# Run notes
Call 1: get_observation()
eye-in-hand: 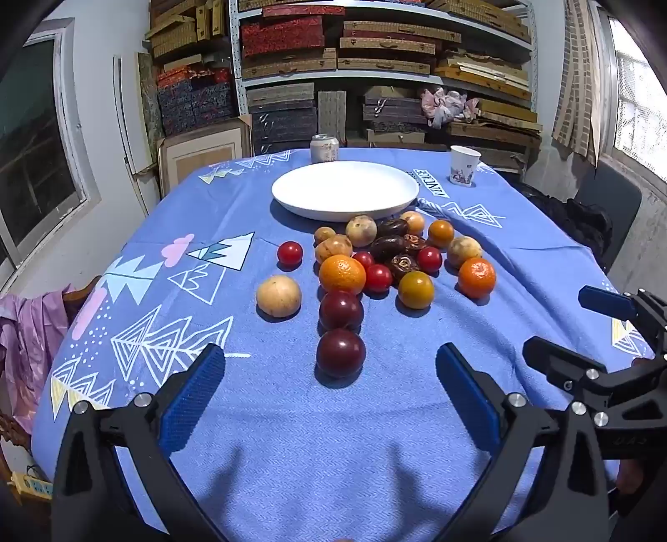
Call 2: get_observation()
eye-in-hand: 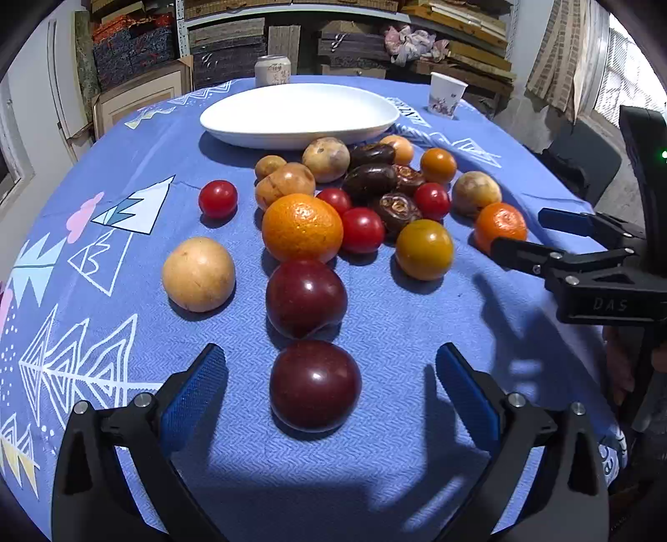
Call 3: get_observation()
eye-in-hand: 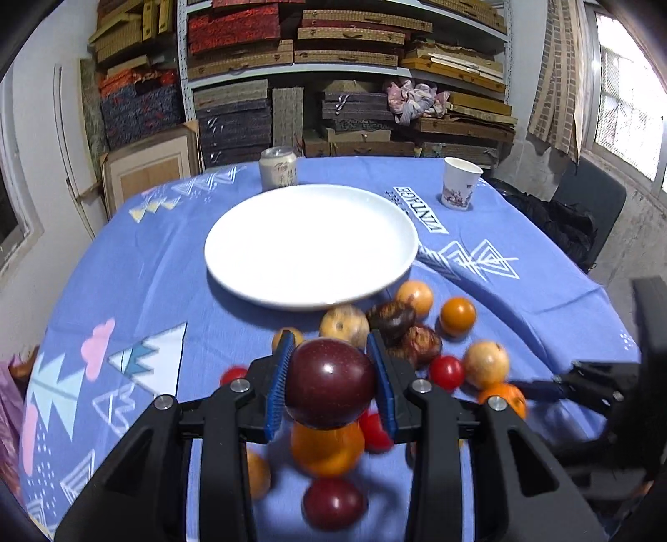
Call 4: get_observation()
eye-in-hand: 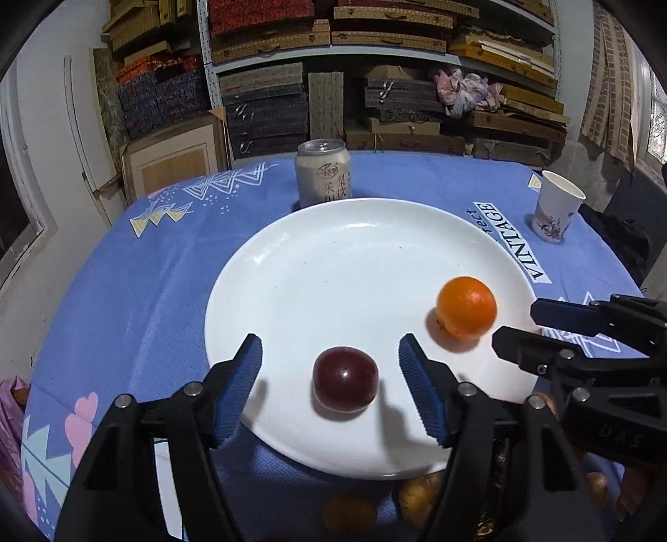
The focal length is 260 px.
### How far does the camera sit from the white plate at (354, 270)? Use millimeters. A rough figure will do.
230 mm.

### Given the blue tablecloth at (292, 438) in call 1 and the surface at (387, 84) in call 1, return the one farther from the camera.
The surface at (387, 84) in call 1.

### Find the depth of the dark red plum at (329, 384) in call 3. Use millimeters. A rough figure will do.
85 mm.

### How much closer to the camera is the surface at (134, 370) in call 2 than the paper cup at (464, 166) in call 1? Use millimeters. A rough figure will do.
355 mm.

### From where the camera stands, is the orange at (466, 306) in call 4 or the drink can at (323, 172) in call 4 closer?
The orange.

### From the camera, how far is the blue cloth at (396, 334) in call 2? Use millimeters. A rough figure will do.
136 mm.

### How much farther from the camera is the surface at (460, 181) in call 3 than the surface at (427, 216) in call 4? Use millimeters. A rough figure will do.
122 mm.

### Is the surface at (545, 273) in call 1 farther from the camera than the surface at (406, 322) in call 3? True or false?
True.

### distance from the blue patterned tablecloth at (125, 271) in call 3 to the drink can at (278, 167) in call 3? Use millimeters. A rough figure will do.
289 mm.

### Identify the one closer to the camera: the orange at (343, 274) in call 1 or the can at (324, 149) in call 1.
The orange.

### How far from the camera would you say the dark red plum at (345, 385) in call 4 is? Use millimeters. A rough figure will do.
119 mm.

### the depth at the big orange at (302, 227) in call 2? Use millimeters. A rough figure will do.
130 mm.

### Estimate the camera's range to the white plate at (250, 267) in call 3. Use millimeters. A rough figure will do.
287 mm.

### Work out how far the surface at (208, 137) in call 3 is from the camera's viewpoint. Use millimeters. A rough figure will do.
1104 mm.

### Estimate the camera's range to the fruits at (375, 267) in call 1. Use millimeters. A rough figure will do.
267 mm.

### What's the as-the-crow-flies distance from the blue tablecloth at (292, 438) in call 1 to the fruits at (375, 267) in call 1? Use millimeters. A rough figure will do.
183 mm.

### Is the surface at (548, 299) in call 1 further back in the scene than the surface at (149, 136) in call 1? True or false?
False.

